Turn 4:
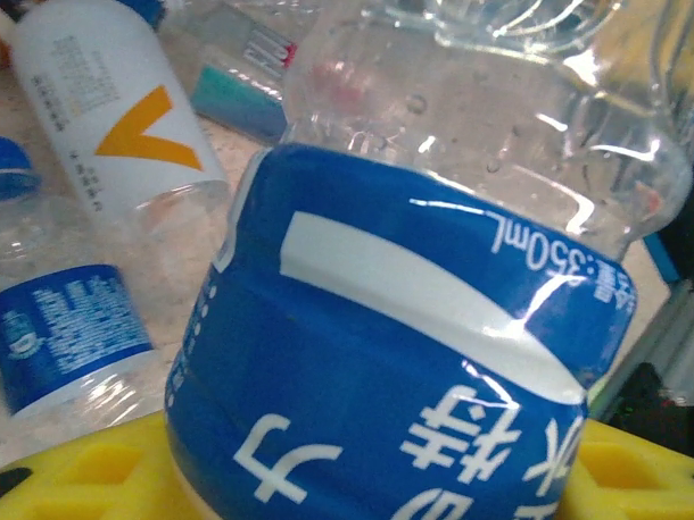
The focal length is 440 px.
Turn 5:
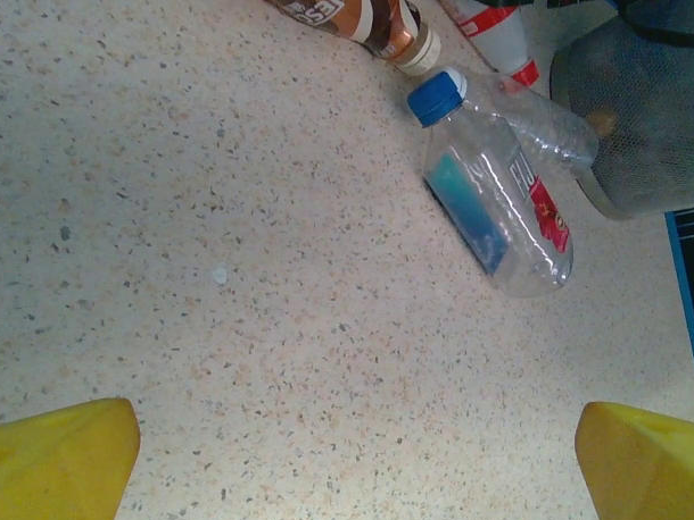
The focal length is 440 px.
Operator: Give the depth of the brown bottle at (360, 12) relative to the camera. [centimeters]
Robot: 24.3
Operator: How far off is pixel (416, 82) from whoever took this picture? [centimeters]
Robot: 32.1
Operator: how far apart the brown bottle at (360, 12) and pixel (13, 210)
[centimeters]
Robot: 19.3
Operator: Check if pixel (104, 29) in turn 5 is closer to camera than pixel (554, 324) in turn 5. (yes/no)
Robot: yes
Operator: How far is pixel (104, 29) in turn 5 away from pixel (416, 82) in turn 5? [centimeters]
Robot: 20.4
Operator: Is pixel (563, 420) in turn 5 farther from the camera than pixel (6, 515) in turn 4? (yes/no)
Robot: yes
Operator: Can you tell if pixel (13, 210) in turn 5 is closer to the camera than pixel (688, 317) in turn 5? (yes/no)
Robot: yes
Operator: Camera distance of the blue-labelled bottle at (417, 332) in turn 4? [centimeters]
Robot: 4.8
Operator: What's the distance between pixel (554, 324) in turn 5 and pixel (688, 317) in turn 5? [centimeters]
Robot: 36.7
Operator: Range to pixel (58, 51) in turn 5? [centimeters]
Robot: 18.0
